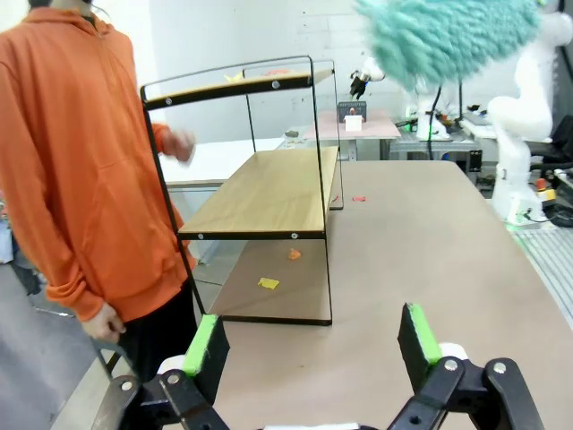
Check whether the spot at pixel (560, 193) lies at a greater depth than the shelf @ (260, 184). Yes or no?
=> Yes.
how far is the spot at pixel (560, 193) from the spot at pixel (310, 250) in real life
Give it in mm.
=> It's about 3120 millimetres.
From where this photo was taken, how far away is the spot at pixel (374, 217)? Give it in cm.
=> Looks like 74.7 centimetres.
